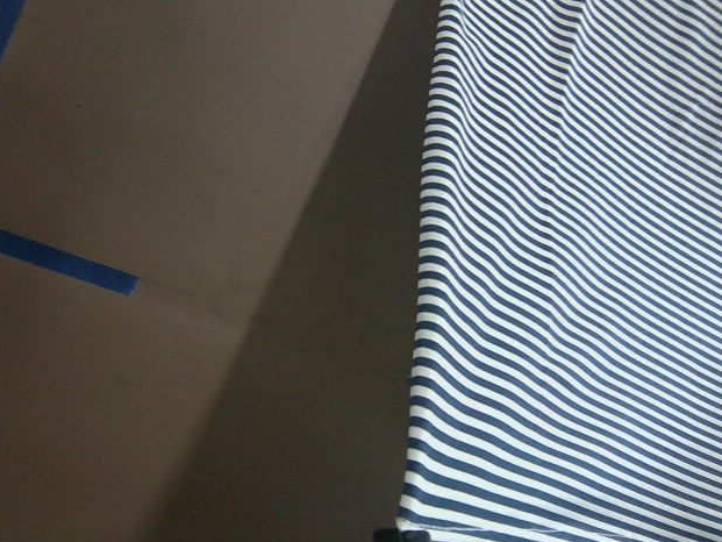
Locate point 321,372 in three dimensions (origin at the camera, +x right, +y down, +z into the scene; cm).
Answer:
(-2.0, 5.1, 27.0)

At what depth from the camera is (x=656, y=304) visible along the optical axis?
11.43 inches

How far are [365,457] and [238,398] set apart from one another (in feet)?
0.23

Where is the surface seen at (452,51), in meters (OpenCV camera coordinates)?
(0.045, -0.106, 0.262)

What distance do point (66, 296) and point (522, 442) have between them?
21.1cm

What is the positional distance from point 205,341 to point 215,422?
39mm

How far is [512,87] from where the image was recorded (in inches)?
11.29

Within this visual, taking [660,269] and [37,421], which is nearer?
[37,421]

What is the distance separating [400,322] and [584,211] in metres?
0.12

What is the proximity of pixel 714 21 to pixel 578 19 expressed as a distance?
0.321ft

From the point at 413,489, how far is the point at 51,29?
25.4 cm

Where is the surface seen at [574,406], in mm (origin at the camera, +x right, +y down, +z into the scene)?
(100, 63, 251)

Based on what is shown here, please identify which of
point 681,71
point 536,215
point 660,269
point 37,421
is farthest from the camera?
point 681,71

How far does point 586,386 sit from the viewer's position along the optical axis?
0.850 feet

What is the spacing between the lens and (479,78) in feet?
0.91

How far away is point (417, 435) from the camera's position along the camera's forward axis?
197 mm

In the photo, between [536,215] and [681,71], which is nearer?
[536,215]

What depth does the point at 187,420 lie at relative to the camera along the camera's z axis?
0.836 feet

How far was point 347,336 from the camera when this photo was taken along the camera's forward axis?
0.902 ft

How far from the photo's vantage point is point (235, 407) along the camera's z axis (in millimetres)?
260

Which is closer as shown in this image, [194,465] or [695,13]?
[194,465]

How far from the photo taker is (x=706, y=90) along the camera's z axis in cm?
32.6

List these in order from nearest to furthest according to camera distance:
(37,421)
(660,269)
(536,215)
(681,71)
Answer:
(37,421), (536,215), (660,269), (681,71)
